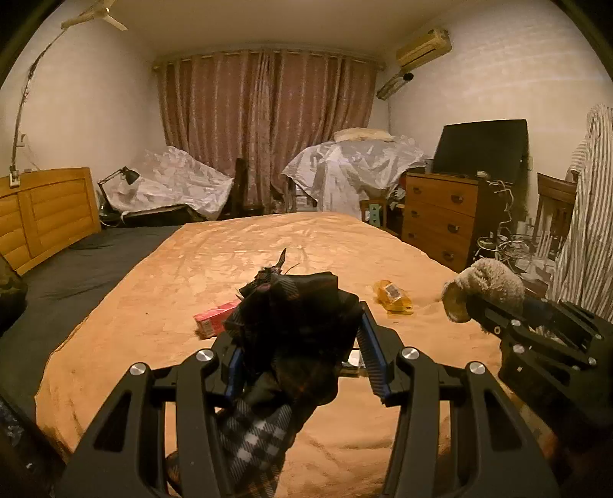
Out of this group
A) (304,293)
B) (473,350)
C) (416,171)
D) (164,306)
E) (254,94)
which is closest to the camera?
(304,293)

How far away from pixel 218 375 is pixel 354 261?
689 mm

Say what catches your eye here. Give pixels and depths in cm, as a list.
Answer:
- dark plaid cloth (291, 326): 8.9 cm
- pink box (215, 318): 39.0 cm

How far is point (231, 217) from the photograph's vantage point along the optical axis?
85.20 inches

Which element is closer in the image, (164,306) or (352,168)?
(164,306)

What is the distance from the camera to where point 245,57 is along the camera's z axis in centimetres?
194.5

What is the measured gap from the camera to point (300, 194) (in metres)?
2.28

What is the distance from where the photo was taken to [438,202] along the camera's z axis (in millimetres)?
1375

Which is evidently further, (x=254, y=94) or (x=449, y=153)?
(x=254, y=94)

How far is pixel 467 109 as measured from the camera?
1.31m

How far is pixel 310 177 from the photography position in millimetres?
2178

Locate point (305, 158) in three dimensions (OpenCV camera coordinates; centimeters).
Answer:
(-3.2, -95.8, 226.9)

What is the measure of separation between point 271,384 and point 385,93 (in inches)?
129.04

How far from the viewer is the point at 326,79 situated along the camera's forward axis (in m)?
2.24

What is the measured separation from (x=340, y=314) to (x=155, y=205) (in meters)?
1.96

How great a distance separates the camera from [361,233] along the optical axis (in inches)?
41.16

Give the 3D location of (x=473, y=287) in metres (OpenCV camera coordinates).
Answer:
(0.105, 0.023, 0.121)

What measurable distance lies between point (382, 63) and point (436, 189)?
2.26m
